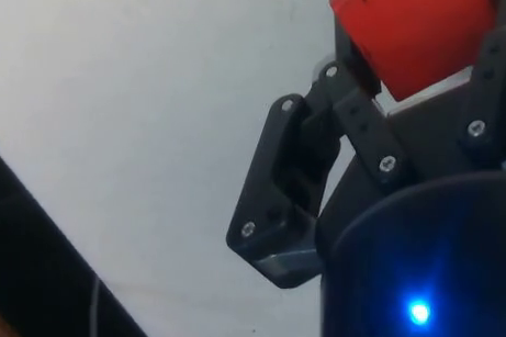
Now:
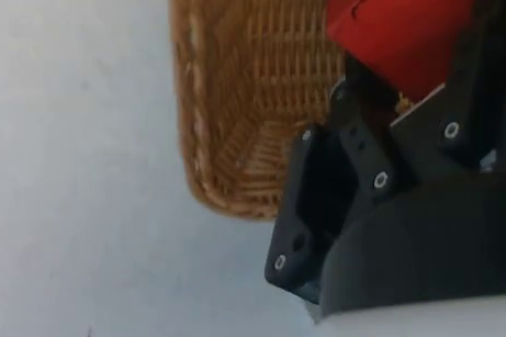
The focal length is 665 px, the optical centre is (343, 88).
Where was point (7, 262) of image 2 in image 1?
[259, 102]
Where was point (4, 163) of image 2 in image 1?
[308, 19]
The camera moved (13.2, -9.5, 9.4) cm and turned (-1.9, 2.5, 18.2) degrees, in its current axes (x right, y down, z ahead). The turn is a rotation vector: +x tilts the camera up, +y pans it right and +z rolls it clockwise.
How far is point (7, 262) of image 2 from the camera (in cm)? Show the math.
Match in image 1: (259, 102)
Lens distortion: small
With the camera's turn undone = (259, 102) rotated by (1.9, -2.5, -18.2) degrees = (235, 111)
Shift in x = 235 - 7 = 228 px
Pixels from centre = 235 - 343 = -108 px
Depth = (focal length × move right - pixels from centre × move ahead) / shift = (665 × 13.2 - (-108) × 9.4) / 228 = (8778 - (-1015.2)) / 228 = 9793.2 / 228 = 43.0 cm
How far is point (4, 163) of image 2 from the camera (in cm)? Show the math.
Match in image 1: (308, 19)
Lens distortion: small
With the camera's turn undone = (308, 19) rotated by (1.9, -2.5, -18.2) degrees = (256, 16)
Shift in x = 256 - 4 = 252 px
Pixels from centre = 256 - 343 = -87 px
Depth = (focal length × move right - pixels from centre × move ahead) / shift = (665 × 13.2 - (-87) × 9.4) / 252 = (8778 - (-817.8)) / 252 = 9595.8 / 252 = 38.1 cm
